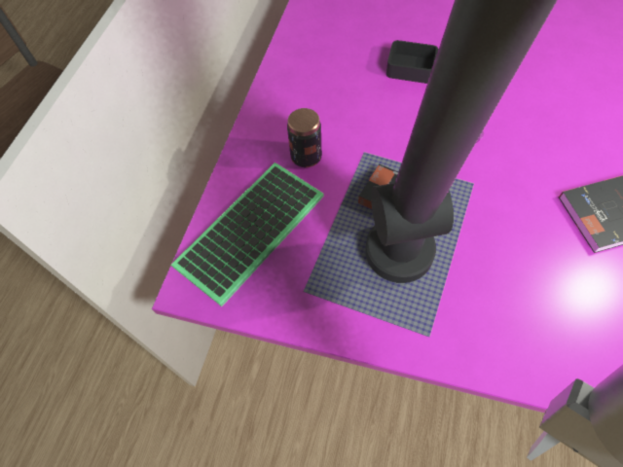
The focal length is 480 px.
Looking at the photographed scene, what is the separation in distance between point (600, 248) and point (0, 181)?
0.982m

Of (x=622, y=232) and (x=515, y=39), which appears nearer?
(x=515, y=39)

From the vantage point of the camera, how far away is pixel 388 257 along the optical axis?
86.6cm

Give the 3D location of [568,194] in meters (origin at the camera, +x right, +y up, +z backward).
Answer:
(0.500, 0.077, -0.937)

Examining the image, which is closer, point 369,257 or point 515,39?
point 515,39

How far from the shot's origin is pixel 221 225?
93.7cm

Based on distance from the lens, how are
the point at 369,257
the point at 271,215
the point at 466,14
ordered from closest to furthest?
the point at 466,14
the point at 369,257
the point at 271,215

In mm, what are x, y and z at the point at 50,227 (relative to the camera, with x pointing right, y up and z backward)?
(-406, 10, -747)

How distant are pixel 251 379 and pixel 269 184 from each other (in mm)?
843

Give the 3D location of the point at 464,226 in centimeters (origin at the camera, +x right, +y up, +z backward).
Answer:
(29.8, 1.4, -93.6)

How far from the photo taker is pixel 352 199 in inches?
38.31

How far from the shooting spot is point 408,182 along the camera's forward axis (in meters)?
0.640

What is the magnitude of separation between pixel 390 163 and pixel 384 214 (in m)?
0.308

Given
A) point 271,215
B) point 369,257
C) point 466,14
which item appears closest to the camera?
point 466,14

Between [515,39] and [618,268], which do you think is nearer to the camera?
[515,39]

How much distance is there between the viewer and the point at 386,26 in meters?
1.225

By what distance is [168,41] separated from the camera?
97.1 centimetres

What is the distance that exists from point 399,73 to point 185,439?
1.238 m

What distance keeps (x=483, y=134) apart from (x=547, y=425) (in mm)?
744

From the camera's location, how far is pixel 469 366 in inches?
31.71

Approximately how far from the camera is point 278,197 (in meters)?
0.967

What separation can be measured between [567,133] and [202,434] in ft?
4.308

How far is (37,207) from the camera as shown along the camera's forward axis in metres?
0.711
